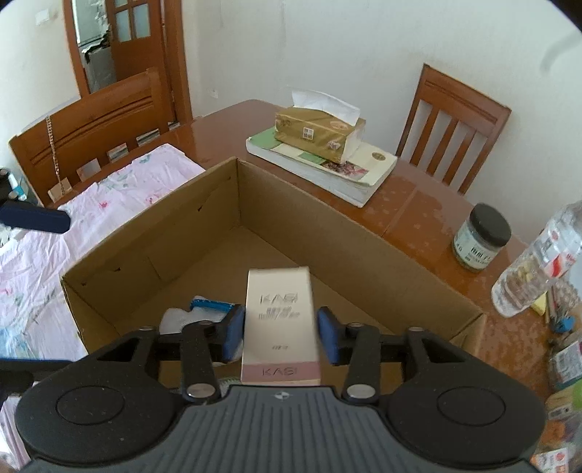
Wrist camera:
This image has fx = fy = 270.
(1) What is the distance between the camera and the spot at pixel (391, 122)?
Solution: 1035 mm.
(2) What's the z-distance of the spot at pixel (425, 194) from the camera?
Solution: 430 mm.
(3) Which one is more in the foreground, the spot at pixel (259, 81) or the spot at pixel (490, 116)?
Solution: The spot at pixel (490, 116).
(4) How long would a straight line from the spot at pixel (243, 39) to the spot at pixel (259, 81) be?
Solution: 300 mm.
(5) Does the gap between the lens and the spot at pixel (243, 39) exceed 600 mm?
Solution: Yes.
